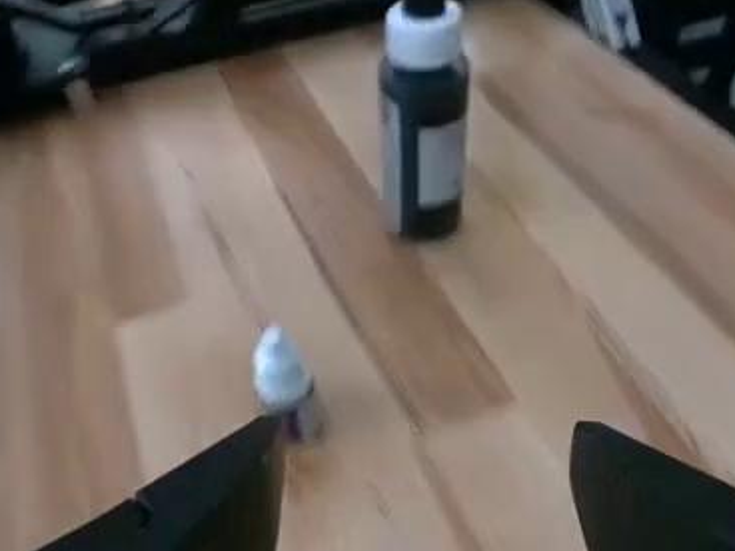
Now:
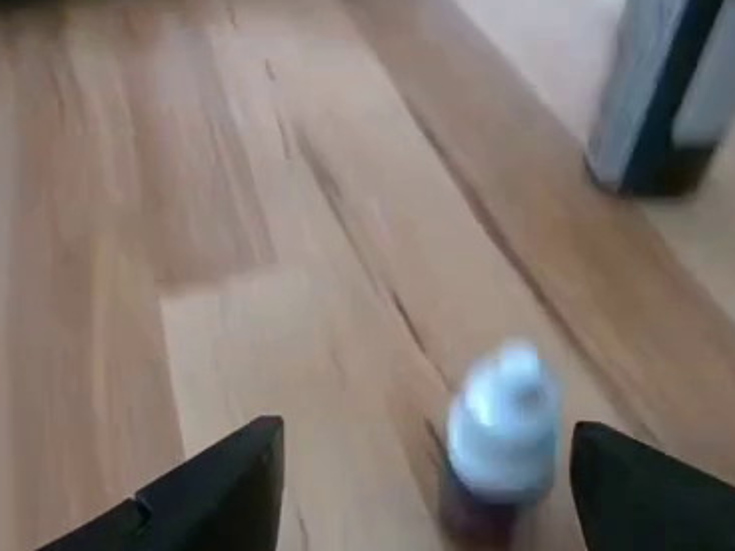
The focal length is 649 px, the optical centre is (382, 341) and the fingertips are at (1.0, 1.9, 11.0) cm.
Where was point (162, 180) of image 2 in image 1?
[115, 250]
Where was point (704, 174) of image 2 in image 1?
[457, 222]
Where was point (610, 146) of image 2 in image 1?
[391, 209]
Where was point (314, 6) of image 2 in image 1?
[219, 119]
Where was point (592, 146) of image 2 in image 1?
[386, 209]
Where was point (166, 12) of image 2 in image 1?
[117, 129]
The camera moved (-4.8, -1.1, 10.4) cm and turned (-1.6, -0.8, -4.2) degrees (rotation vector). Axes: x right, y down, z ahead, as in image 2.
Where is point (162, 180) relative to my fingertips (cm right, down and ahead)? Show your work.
Same point in image 1: (115, 250)
Lens distortion: small
Corrected for the turn = (115, 250) rotated by (1.6, 0.8, 4.2) degrees = (132, 213)
Disparity in y = 213 − 180 = 33 px
Pixels from centre = 213 − 341 = -128 px
Depth = (focal length × move down − pixels from centre × move ahead) / disparity = (649 × (-1.1) − (-128) × 10.4) / 33 = (-713.9 − (-1331.2)) / 33 = 617.3 / 33 = 18.7 cm
Right of the camera = (x − centre x) × depth / focal length = (162 − 382) × 18.7 / 649 = -6.3 cm
Down from the camera = (y − centre y) × depth / focal length = (180 − 341) × 18.7 / 649 = -4.6 cm
From the fingertips = (right, down, depth) − fingertips = (-6.3, -4.6, 18.7) − (1.0, 1.9, 11.0) = (-7.3, -6.5, 7.7) cm
If I closed now, would that point be between the fingertips? no
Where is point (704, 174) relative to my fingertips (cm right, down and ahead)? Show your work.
Same point in image 1: (457, 222)
Lens distortion: small
Corrected for the turn = (457, 222) rotated by (1.6, 0.8, 4.2) degrees = (476, 209)
Disparity in x = 476 − 704 = -228 px
Pixels from centre = 476 − 382 = 94 px
Depth = (focal length × move right − pixels from centre × move ahead) / disparity = (649 × (-4.8) − 94 × 10.4) / (-228) = (-3115.2 − 977.6) / (-228) = -4092.8 / (-228) = 18.0 cm
Right of the camera = (x − centre x) × depth / focal length = (704 − 382) × 18.0 / 649 = 8.9 cm
Down from the camera = (y − centre y) × depth / focal length = (174 − 341) × 18.0 / 649 = -4.6 cm
From the fingertips = (right, down, depth) − fingertips = (8.9, -4.6, 18.0) − (1.0, 1.9, 11.0) = (7.9, -6.5, 7.0) cm
If I closed now, would that point be between the fingertips? no
